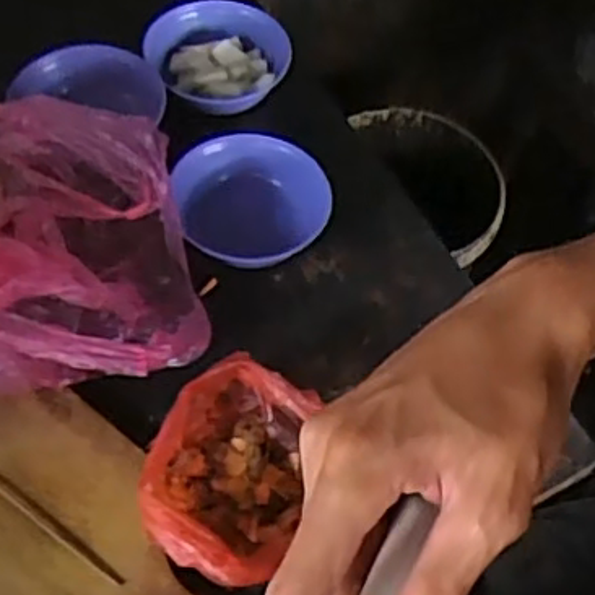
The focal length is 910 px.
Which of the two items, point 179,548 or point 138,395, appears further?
point 138,395

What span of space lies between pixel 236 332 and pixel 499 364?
530mm

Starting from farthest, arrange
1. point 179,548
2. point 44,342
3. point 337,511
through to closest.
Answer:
1. point 44,342
2. point 179,548
3. point 337,511

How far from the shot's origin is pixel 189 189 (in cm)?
86.6

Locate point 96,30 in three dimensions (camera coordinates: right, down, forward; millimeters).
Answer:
(-252, -337, 1155)

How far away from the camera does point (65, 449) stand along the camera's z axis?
0.71 m

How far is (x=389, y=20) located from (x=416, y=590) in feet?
4.51

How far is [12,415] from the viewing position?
2.403ft

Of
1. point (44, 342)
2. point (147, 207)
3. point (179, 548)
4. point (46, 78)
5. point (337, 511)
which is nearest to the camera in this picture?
point (337, 511)

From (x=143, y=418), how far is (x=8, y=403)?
106mm

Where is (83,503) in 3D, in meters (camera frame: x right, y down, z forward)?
(-0.159, 0.153, 0.691)

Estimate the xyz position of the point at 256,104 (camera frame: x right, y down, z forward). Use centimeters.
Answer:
(-4.2, -19.7, 93.1)

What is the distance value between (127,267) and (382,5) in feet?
3.02

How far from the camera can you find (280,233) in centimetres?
88.4

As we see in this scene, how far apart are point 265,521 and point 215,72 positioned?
47.9 cm

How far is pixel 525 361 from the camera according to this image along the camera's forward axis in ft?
1.01

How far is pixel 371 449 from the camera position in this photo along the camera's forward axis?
288 millimetres

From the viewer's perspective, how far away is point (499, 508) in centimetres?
29.8

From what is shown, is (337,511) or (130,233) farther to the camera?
(130,233)

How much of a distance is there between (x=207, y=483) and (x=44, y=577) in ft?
0.43

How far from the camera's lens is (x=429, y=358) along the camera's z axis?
31.1cm

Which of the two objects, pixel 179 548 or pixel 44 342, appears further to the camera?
pixel 44 342

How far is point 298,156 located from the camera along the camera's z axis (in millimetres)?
862
